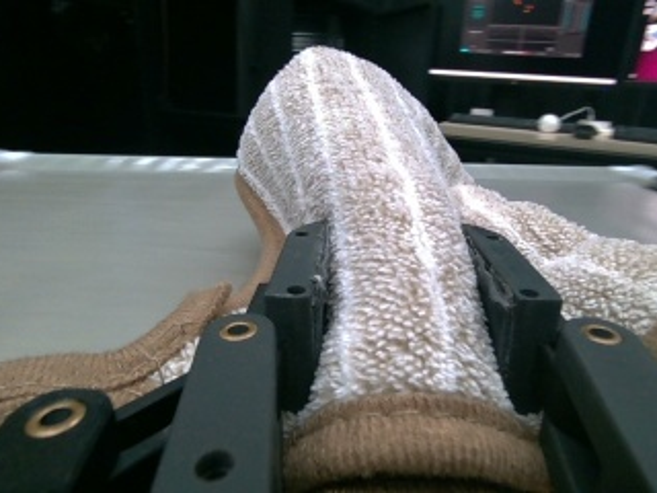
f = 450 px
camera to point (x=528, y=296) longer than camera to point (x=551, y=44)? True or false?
false

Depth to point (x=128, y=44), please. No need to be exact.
137 cm

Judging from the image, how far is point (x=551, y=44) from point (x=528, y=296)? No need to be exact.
155 cm

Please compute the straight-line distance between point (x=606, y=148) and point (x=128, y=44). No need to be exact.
136 cm

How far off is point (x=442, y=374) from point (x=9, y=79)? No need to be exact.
143 cm

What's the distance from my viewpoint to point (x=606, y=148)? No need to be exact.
102 cm

